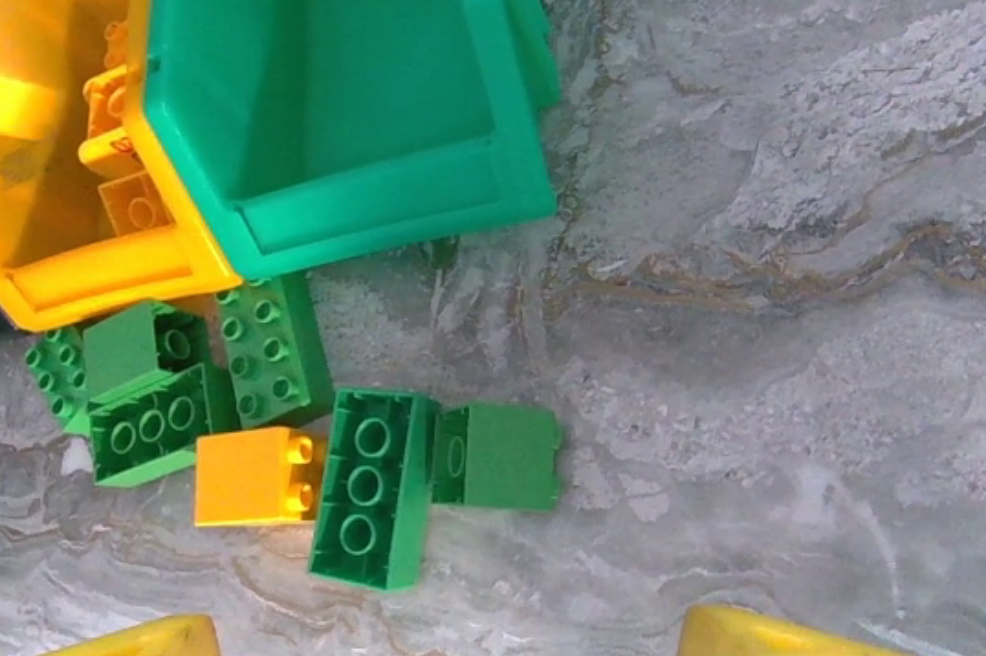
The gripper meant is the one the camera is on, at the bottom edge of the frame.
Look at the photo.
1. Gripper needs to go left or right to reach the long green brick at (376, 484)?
Left
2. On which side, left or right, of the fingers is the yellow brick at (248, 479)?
Left
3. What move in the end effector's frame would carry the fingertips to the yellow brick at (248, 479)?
6.7 cm left / 6.5 cm down / 13.8 cm forward
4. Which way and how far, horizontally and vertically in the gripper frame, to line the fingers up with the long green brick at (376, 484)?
2.3 cm left / 6.6 cm down
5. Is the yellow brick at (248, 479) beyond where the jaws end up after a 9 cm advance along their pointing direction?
Yes
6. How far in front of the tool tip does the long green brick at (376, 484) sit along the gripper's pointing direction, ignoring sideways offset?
13.6 cm
